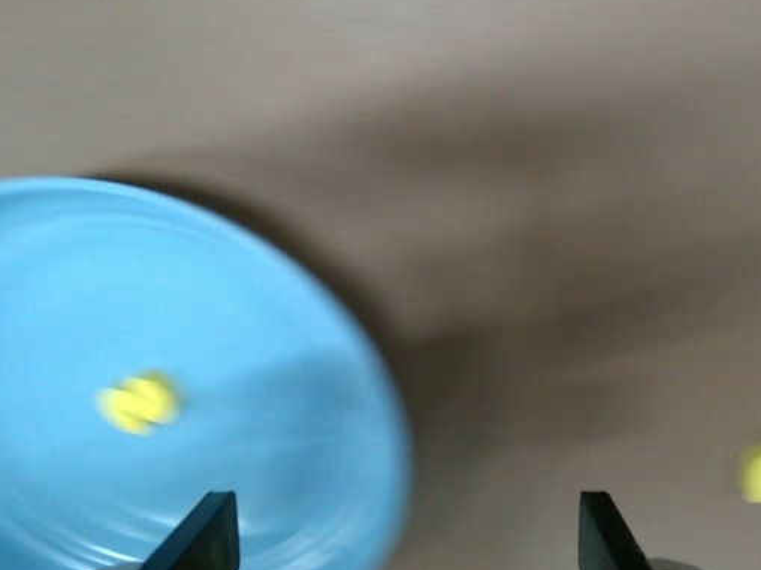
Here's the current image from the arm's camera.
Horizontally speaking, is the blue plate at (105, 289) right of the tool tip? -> No
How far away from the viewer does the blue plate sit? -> Around 20.1 centimeters
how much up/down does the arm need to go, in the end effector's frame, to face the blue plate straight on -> 5.7 centimeters up
